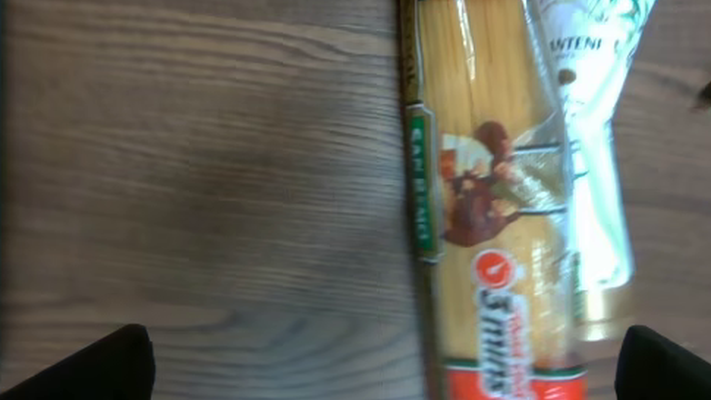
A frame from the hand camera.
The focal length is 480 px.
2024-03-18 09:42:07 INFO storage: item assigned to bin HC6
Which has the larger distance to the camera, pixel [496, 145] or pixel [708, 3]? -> pixel [708, 3]
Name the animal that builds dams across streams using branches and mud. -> The beaver
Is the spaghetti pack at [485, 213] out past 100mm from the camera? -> yes
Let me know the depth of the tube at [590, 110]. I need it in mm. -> 221mm
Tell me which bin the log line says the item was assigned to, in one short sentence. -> The item was assigned to bin HC6.
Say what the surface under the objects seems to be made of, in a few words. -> Wood, or a wood-look material
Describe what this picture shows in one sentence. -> A long, clear-wrapped pack of what looks like spaghetti lies beside a white tube on a brown wood-grain surface, with dark gripper tips at the lower corners.
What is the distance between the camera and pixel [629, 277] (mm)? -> 273mm
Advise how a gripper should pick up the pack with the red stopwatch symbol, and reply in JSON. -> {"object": "pack with red stopwatch symbol", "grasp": "close the jaws across its narrow width, near the middle", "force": "gentle, so the contents don't snap and the wrapper doesn't tear", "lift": "slowly, keeping it level"}
